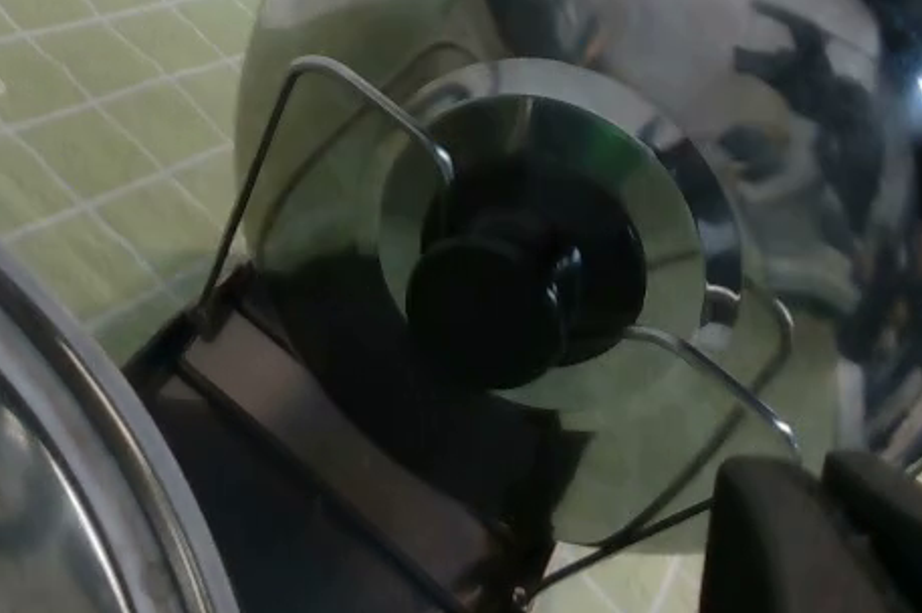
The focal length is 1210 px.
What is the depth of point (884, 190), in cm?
24.9
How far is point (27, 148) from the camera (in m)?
0.442
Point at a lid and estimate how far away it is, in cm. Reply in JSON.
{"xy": [670, 5], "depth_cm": 25.3}
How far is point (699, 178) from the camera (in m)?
0.256
